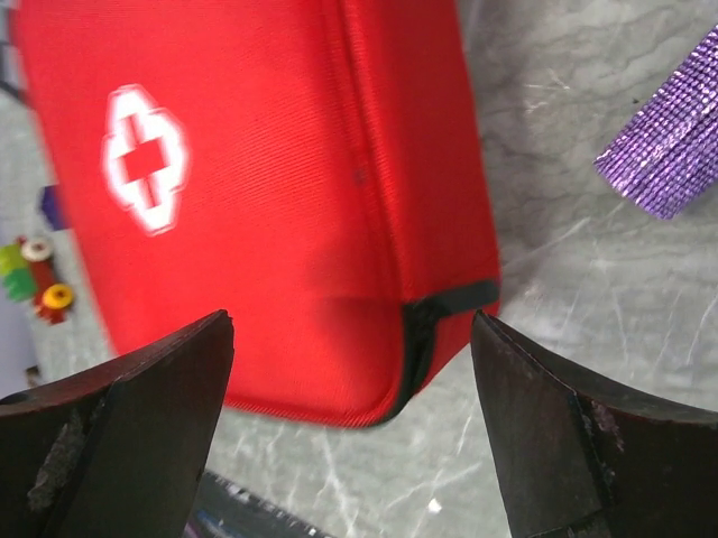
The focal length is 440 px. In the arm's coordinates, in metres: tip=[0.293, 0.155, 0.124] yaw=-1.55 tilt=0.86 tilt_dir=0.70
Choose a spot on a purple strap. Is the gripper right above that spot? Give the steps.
Purple strap: pixel (662, 161)
Where the gripper would land: (372, 311)
Error right in the picture ~ 0.077 m
Error up in the picture ~ 0.051 m
Picture right, in the arm's axes = (cos(yaw), sin(yaw)) = (cos(-1.55), sin(-1.55)) = (0.021, -1.000)
Picture up, in the arm's axes = (-sin(yaw), cos(yaw)) = (1.000, 0.021)
Move = error right * picture right + error up * picture up = 0.077 * (0.021, -1.000) + 0.051 * (1.000, 0.021) = (0.053, -0.076) m
Target = tip + move = (0.293, 0.155) + (0.053, -0.076) = (0.346, 0.079) m
Length of the move = sqrt(0.053**2 + (-0.076)**2) = 0.093 m
Lined up (within 0.02 m)? 0.093 >= 0.02, so no
